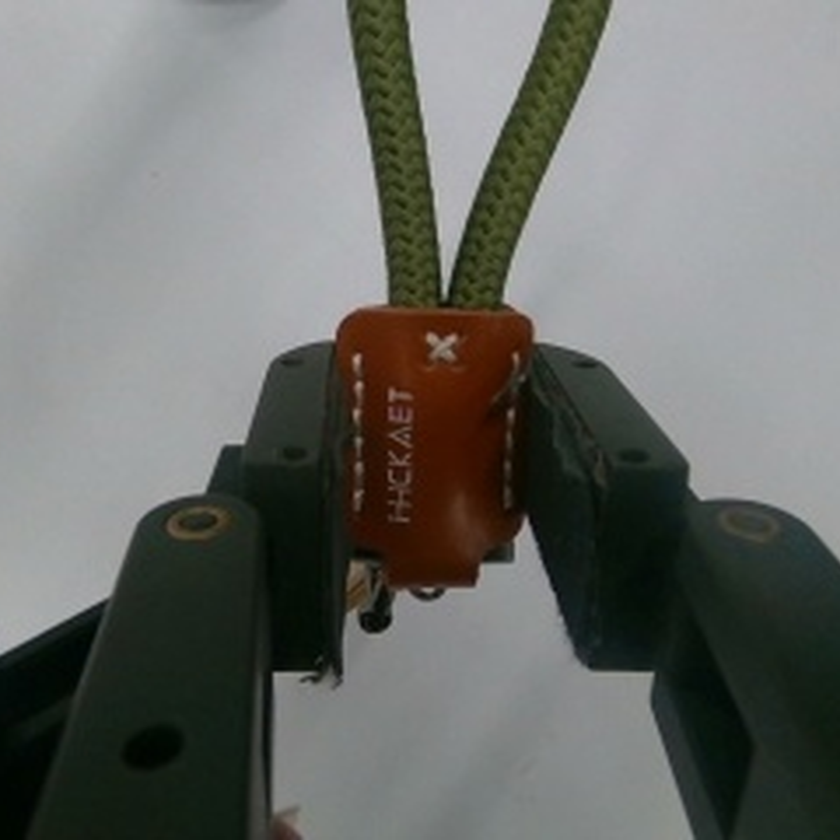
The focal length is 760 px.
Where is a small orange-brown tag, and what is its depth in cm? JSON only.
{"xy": [432, 362], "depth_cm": 10.0}
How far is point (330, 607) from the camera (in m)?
0.083
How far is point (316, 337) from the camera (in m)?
0.215
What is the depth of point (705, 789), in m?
0.069
